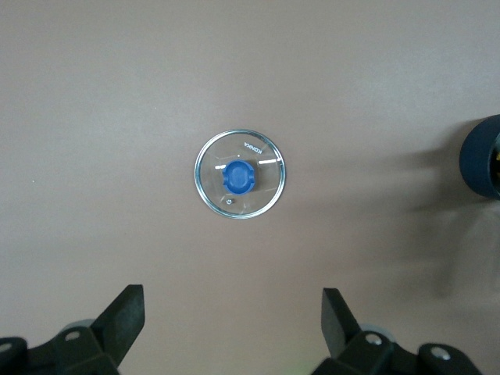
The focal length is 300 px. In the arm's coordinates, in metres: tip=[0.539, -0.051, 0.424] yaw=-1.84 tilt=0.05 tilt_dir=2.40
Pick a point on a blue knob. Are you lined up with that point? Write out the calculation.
Blue knob: at (238, 173)
Going straight down, the gripper lands at: (252, 194)
Gap right in the image ≈ -0.021 m
Gap up in the image ≈ 0.044 m
Image right, in the arm's axes = (cos(yaw), sin(yaw)) = (cos(-1.84), sin(-1.84)) = (-0.266, -0.964)
Image up, in the arm's axes = (-sin(yaw), cos(yaw)) = (0.964, -0.266)
Move = gap right × image right + gap up × image up = -0.021 × (-0.266, -0.964) + 0.044 × (0.964, -0.266) = (0.048, 0.009) m
Goal = tip + move = (0.539, -0.051) + (0.048, 0.009) = (0.587, -0.042) m
Length of the move = √(0.048² + 0.009²) = 0.049 m
Lined up (within 0.02 m)? 0.049 ≥ 0.02, so no
